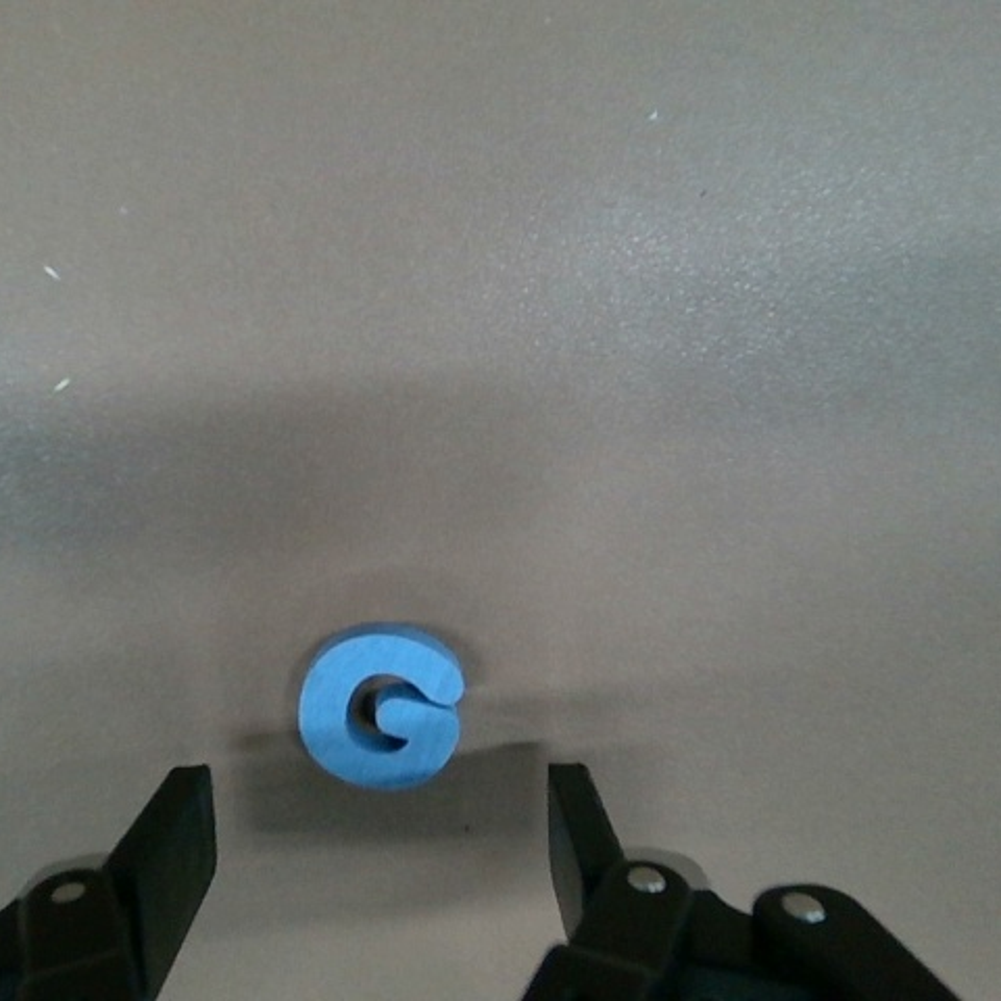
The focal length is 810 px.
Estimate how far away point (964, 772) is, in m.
0.16
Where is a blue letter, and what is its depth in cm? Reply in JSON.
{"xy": [378, 712], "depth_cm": 15.1}
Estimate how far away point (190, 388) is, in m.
0.15
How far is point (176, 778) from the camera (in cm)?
14.5
